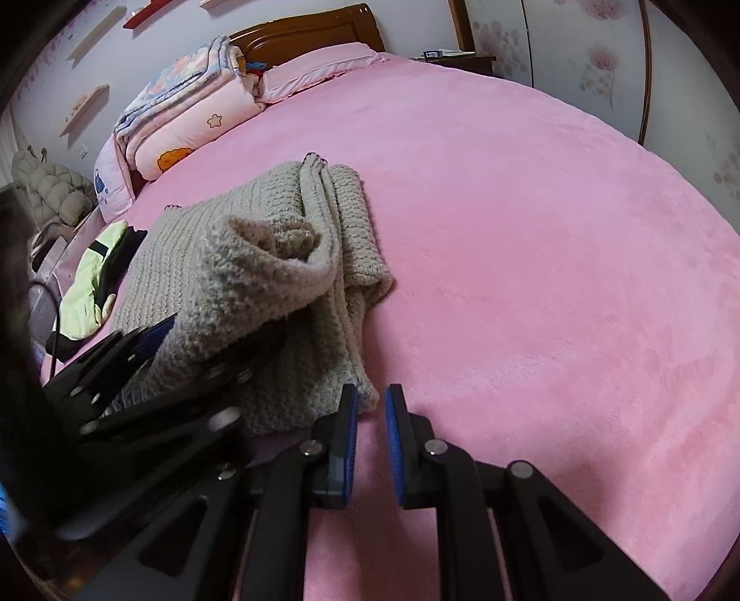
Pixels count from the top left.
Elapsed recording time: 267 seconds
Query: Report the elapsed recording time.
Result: 267 seconds
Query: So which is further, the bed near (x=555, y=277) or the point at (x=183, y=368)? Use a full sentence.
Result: In this photo, of the bed near (x=555, y=277) and the point at (x=183, y=368), the more distant one is the bed near (x=555, y=277).
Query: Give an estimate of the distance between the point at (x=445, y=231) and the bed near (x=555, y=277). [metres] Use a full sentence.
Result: Measured in 3D, the distance from the point at (x=445, y=231) to the bed near (x=555, y=277) is 0.092 m.
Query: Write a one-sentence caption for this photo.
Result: Robotic grippers work with a knitted garment on a pink bed.
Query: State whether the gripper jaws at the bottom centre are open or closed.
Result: Slightly open
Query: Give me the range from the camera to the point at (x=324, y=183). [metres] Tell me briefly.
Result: The point at (x=324, y=183) sits 0.234 m from the camera.
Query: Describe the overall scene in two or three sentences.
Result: A bedroom is seen through a wide-angle camera, with a large bed covered in a plush pink spread. Black gripper jaws reach in from the bottom and left, near a beige-grey knitted item. Folded bedding and a pink pillow lie by the wooden headboard, with wall shelves on the left and flower-patterned pale panels on the right.
